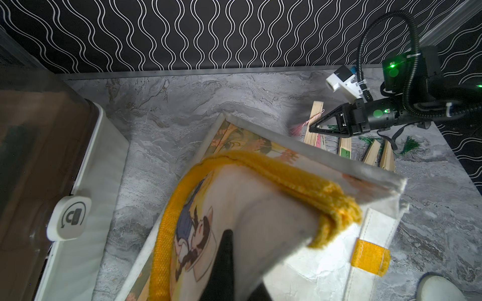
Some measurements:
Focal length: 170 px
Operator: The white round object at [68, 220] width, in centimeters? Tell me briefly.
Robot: The white round object at [68, 220]: about 4.4 cm.
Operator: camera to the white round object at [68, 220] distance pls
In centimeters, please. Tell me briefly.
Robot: I'd say 20.9 cm.
